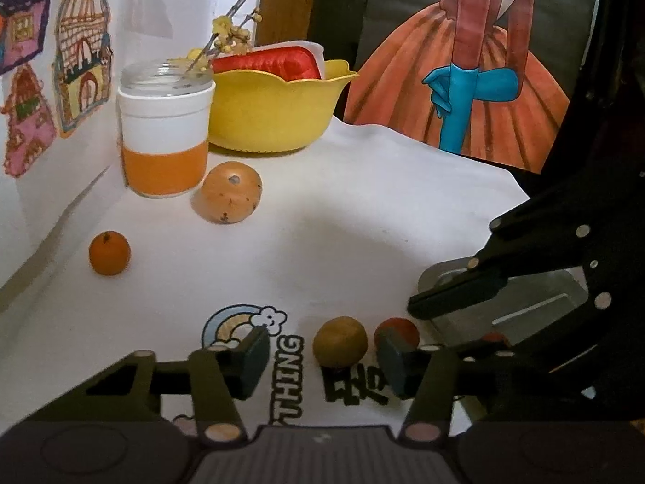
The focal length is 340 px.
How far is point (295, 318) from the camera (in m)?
0.194
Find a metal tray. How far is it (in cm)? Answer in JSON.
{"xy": [517, 300], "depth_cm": 23.0}
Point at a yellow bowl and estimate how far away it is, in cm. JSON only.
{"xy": [273, 115], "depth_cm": 30.3}
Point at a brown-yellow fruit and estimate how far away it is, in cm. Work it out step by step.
Position in the image: (341, 341)
Edge pixels: (312, 347), (367, 338)
Size in the image = √((367 - 312)² + (347 - 338)²) = 56 px
Physical size ≈ 2.8 cm
Depth = focal length · physical size / size in the image = 340 · 2.8 / 56 = 17.0 cm
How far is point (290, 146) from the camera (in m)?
0.351
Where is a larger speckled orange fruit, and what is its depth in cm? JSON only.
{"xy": [232, 191], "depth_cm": 23.5}
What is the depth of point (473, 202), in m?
0.364
